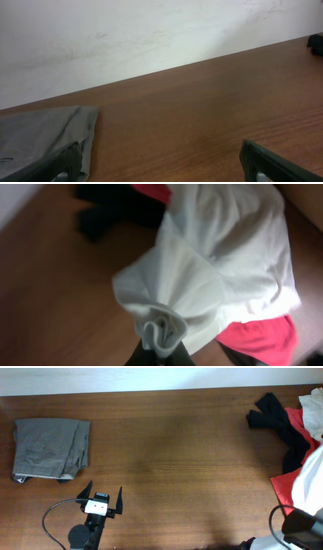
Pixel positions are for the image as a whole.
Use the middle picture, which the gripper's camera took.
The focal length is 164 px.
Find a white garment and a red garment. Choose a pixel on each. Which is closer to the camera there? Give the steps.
White garment: at (228, 260), depth ≈ 34.1 cm
Red garment: at (257, 339), depth ≈ 38.1 cm
Compare the depths: 34.1 < 38.1
Closer to the camera: white garment
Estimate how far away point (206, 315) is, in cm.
32.3
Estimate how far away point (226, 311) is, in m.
0.35
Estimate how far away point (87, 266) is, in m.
0.44
